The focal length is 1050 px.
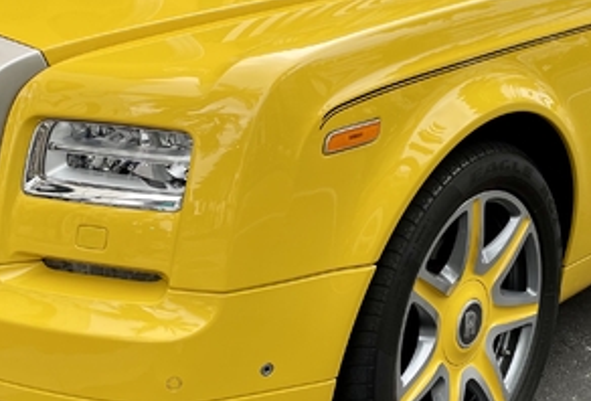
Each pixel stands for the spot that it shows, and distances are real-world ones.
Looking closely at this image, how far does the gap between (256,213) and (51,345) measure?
43 centimetres

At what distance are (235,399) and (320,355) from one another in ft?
0.61

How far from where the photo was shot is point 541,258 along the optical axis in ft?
8.56

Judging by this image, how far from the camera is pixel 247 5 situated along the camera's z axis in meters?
2.17

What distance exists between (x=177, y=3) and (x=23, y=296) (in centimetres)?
70

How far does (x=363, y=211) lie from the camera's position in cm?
203

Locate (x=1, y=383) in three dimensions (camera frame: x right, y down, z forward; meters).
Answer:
(-0.54, 0.34, 1.96)

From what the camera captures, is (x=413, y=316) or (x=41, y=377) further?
(x=413, y=316)

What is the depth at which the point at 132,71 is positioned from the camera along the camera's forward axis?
75.5 inches

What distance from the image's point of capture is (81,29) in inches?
80.5

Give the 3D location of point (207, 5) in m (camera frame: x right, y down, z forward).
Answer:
(-0.19, -0.41, 2.19)

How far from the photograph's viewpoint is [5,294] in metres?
1.95

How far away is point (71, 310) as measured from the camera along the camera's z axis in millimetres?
1899

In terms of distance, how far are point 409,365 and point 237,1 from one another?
2.89ft

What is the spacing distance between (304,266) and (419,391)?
0.53 meters

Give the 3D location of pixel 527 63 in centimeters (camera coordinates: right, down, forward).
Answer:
(54, -32, 244)

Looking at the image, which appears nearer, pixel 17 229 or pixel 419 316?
pixel 17 229

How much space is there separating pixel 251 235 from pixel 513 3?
0.96m

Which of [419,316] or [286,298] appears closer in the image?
[286,298]

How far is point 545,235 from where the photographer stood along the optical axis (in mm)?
2588

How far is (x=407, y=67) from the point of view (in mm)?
2128
